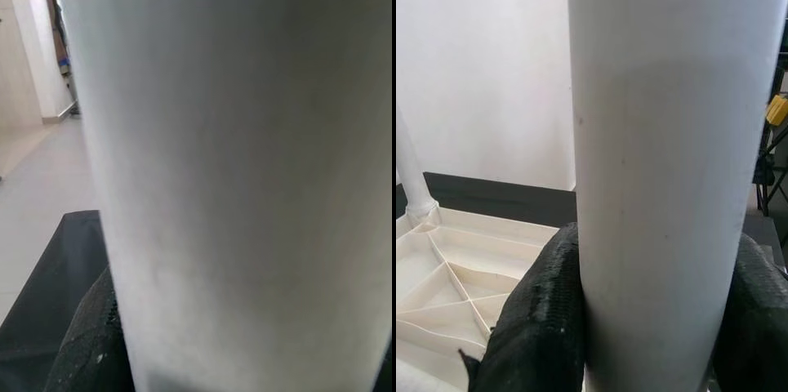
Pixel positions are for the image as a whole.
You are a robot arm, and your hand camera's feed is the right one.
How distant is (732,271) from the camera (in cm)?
6.0

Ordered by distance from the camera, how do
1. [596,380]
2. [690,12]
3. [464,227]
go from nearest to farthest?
[690,12] < [596,380] < [464,227]

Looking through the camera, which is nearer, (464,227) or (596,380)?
(596,380)

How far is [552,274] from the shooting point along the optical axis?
66 millimetres

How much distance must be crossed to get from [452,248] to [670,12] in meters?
0.529

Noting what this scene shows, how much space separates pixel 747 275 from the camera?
63mm

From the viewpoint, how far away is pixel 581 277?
0.067 metres

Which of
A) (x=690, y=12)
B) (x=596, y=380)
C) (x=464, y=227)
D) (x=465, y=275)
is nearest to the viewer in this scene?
(x=690, y=12)

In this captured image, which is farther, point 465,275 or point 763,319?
point 465,275

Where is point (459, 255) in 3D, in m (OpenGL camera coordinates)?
(-0.195, -0.087, -0.500)

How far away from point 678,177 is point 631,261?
1.6 cm

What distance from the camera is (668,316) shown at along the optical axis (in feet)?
0.186

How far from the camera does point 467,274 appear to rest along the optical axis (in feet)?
1.484

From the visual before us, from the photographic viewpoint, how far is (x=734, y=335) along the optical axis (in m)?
0.060

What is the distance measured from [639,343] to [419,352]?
1.244ft

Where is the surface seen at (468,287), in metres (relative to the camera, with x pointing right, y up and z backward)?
(-0.162, -0.120, -0.446)

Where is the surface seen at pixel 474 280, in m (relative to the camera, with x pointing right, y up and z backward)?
(-0.155, -0.111, -0.448)

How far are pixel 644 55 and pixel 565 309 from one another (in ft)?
0.146

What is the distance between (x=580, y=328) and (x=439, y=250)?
19.80 inches

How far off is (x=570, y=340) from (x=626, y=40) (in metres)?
0.050

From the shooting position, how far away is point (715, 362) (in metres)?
0.068

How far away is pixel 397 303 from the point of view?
1.333 feet

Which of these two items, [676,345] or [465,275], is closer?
[676,345]
